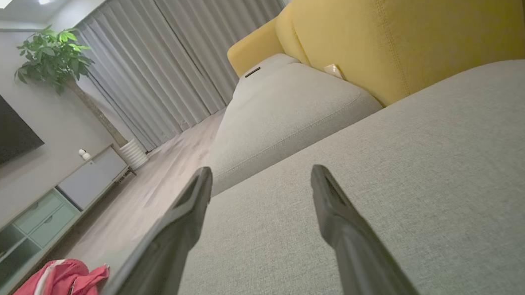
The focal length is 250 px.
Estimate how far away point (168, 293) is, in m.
0.067
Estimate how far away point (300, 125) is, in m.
0.664
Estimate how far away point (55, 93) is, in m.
2.995
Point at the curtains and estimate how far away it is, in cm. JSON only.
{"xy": [178, 45], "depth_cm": 354.1}
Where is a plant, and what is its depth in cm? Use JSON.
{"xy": [52, 51], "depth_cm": 264.2}
